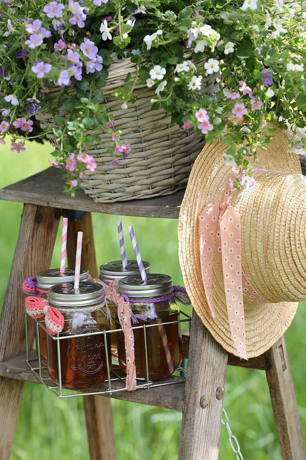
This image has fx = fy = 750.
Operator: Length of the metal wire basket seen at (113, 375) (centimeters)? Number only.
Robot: 21.0
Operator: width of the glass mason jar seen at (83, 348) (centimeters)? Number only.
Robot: 8.1
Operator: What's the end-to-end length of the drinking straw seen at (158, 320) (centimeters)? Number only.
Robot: 20.3
